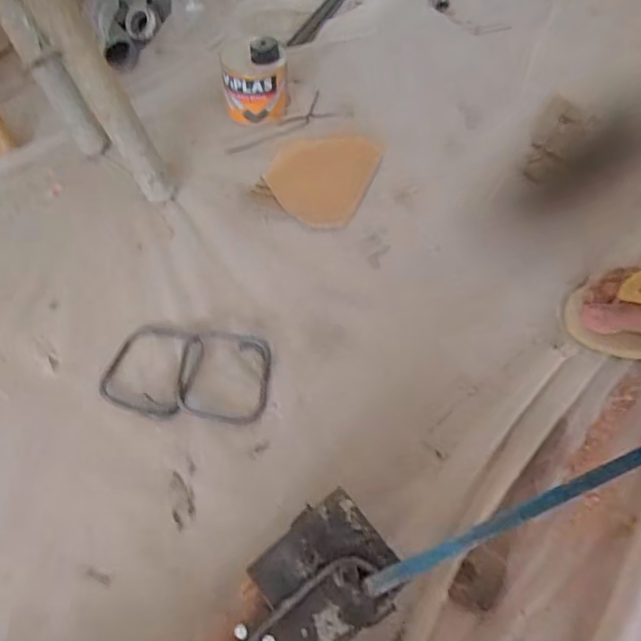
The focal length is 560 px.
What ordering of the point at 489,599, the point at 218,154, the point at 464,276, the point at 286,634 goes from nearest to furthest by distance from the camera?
the point at 286,634 → the point at 489,599 → the point at 464,276 → the point at 218,154

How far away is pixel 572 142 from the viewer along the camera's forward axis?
0.81 meters

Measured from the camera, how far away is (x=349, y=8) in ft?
3.20

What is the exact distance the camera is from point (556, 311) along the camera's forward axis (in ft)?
2.16

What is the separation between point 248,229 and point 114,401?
0.872ft

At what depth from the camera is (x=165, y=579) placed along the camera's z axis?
1.649 ft

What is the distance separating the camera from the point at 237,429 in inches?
22.56

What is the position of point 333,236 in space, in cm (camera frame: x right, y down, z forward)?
(1.5, -10.6, 69.5)

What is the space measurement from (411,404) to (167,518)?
0.27 m

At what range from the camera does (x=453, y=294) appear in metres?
0.68

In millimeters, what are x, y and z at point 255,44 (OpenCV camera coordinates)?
(-91, -390, 748)

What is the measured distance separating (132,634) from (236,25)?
36.89 inches

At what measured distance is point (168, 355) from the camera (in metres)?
0.60

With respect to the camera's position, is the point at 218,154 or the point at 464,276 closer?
the point at 464,276

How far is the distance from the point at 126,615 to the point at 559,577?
1.220 ft

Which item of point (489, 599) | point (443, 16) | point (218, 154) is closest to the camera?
point (489, 599)

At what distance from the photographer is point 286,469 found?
55.8 centimetres

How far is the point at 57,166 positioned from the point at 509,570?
72.2 cm

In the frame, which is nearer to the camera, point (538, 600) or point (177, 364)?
point (538, 600)

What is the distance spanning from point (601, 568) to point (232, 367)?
38.0 centimetres

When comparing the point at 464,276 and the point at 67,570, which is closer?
the point at 67,570

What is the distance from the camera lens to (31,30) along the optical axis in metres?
0.59

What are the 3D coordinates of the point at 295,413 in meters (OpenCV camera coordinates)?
(-0.027, 0.095, 0.590)
